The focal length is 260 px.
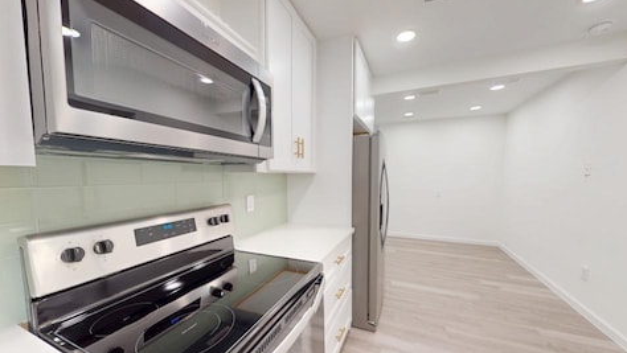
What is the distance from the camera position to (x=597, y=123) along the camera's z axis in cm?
236

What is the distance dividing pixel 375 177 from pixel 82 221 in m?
1.75

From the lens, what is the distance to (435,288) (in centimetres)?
290

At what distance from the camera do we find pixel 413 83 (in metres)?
2.74

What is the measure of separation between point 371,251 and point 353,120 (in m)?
1.12

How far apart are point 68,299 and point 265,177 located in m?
1.28

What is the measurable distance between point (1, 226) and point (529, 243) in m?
4.76

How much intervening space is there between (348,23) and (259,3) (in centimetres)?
76

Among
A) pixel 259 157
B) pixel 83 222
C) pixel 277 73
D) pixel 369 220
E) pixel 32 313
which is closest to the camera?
pixel 32 313

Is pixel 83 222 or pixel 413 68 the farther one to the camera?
pixel 413 68

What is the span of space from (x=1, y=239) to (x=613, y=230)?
363 centimetres

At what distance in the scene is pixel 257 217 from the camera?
6.04ft

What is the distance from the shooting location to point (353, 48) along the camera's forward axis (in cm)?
212

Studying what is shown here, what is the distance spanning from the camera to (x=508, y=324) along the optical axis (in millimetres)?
2194

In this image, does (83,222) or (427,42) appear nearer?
(83,222)

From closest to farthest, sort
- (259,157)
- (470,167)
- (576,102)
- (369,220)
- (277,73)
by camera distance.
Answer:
(259,157)
(277,73)
(369,220)
(576,102)
(470,167)

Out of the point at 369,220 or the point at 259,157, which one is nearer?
the point at 259,157

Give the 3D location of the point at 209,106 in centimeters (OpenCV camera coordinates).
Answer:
(-36, -24, 94)

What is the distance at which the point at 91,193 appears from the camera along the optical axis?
927 mm

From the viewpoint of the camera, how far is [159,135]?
0.72 m

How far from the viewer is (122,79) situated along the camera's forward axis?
2.22 ft

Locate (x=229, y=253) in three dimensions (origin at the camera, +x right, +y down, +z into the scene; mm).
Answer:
(-432, 406, 1339)

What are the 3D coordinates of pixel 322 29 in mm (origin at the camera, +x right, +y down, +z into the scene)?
(71, -1087, 2035)
